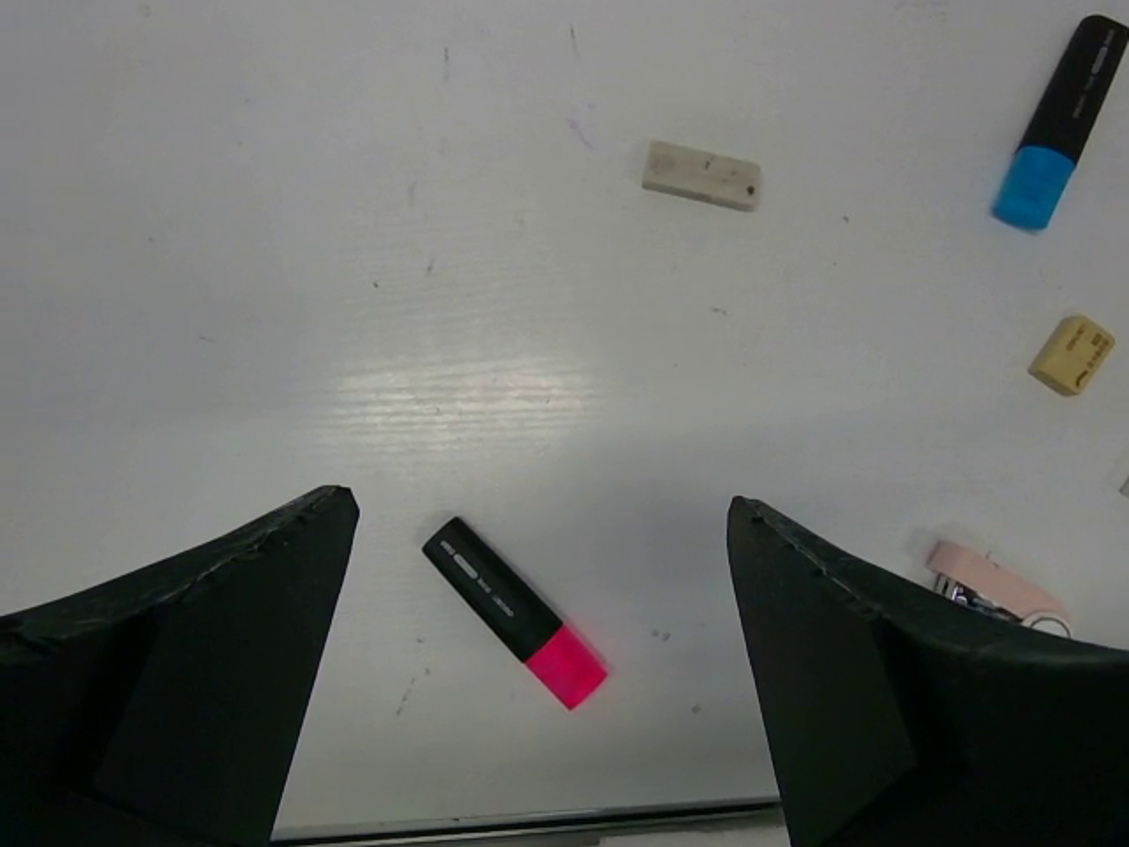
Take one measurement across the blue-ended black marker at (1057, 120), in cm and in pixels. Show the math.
True size ≈ 2.6 cm
Edge pixels: (1036, 111), (1089, 135)
Apparent size = √((1089 - 1036)² + (135 - 111)²) = 58 px
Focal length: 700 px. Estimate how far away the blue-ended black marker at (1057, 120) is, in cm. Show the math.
Depth = focal length · true size / apparent size = 700 · 2.6 / 58 = 31.4 cm
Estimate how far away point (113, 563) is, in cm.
33.8
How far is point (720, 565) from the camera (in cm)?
33.6
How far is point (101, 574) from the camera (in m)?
0.338
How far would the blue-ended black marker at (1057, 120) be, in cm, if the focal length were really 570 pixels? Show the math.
Depth = focal length · true size / apparent size = 570 · 2.6 / 58 = 25.6 cm
